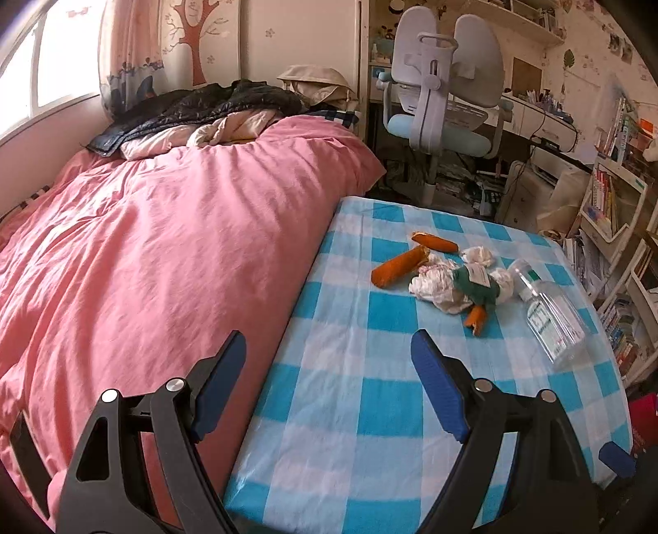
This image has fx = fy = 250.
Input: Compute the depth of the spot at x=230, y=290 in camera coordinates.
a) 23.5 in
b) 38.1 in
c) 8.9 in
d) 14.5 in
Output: c
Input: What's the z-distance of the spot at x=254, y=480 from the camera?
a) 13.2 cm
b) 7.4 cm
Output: a
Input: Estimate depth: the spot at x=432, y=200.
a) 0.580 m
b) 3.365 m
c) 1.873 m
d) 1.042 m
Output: d
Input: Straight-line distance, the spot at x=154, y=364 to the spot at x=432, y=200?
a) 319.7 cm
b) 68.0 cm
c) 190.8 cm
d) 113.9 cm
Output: d
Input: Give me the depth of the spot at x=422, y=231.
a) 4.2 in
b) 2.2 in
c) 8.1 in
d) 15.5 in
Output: d
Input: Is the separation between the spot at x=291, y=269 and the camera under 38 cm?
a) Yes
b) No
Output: a
